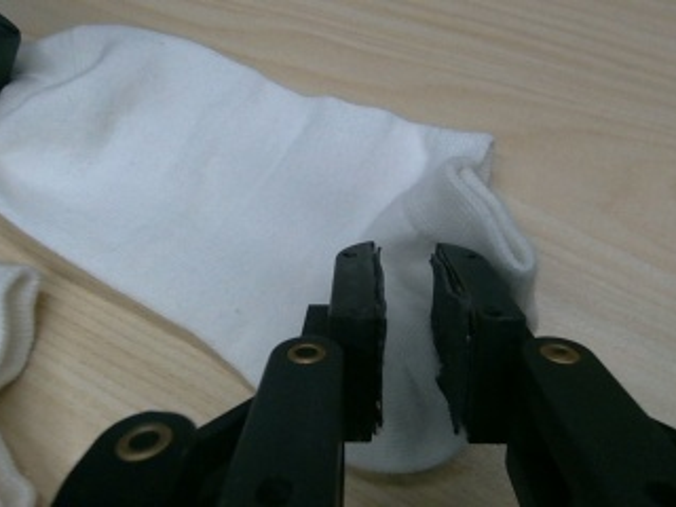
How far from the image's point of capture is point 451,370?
83mm

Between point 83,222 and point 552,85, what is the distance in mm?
143

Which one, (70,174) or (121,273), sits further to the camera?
(70,174)

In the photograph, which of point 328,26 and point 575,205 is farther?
point 328,26

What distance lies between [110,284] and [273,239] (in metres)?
0.043

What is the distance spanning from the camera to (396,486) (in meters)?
0.086

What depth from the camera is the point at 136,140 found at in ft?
0.436

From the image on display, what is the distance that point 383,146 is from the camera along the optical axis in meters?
0.122

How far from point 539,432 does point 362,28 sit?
0.149 meters

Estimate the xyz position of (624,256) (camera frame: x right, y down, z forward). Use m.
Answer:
(0.075, 0.001, 0.115)

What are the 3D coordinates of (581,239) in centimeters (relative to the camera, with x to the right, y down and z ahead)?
(6.5, -0.4, 11.8)

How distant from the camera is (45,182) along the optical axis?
0.126 metres

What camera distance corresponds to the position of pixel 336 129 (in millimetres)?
127

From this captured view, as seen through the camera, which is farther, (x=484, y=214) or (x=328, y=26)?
(x=328, y=26)

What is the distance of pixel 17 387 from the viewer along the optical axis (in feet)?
0.372

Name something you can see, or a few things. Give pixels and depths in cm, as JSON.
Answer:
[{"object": "sock", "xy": [180, 178], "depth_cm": 12.2}]

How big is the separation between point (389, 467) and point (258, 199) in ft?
0.225

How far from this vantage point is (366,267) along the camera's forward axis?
0.088 meters
